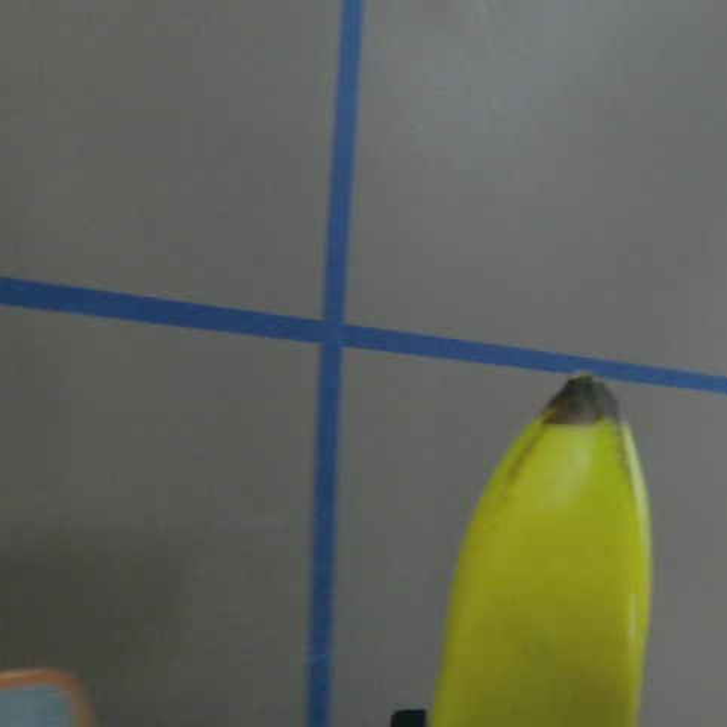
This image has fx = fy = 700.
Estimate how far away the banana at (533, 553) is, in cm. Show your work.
Physical size ≈ 3.7 cm
Edges: (464, 545), (651, 567)
Size in pixels = √((651 − 464)² + (567 − 545)²) = 188 px
Depth = focal length × physical size ÷ size in pixels = 700 × 3.7 ÷ 188 = 13.8 cm
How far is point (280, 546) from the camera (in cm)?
29.2
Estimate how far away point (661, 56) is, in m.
0.42
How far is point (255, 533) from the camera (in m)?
0.29
